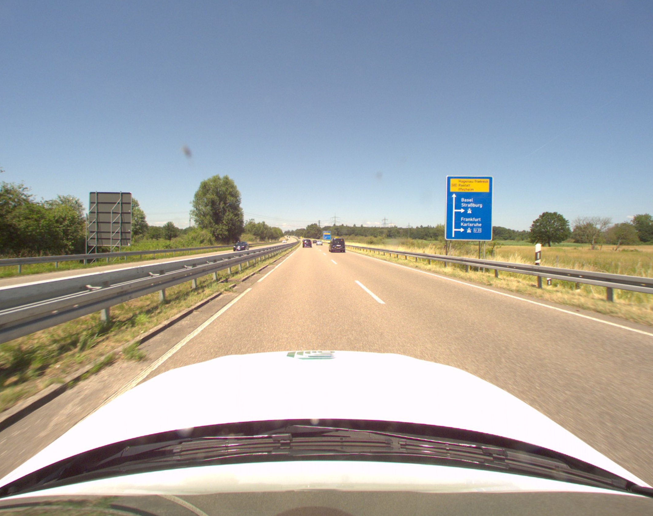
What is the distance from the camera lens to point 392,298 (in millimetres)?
7882

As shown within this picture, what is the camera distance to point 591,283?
750 centimetres

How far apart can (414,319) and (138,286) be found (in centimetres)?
528

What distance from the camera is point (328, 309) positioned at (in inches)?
259

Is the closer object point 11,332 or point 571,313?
point 11,332

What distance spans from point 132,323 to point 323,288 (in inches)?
212

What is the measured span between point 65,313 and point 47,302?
2.52 ft

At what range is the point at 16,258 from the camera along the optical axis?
1519 cm

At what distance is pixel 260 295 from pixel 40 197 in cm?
1930

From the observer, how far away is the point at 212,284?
8.89m

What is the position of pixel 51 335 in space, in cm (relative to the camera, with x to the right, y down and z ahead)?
(-423, 117, 435)

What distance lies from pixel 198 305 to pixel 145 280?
138 centimetres

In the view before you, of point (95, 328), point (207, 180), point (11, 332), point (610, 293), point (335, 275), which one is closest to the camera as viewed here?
point (11, 332)

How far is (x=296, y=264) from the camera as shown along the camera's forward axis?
62.3ft

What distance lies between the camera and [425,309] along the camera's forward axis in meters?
6.72

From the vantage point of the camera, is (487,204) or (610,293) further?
(487,204)

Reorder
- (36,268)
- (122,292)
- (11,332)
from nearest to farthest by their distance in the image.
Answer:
(11,332) → (122,292) → (36,268)

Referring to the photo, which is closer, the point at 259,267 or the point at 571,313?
the point at 571,313

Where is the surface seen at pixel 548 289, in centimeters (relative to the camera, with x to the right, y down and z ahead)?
(606, 82, 868)

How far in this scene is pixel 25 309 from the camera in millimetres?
3783

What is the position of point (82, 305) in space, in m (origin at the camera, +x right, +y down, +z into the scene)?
(-3.47, 0.65, 4.03)

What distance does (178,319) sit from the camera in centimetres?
555

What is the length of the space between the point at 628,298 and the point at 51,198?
32.4 meters
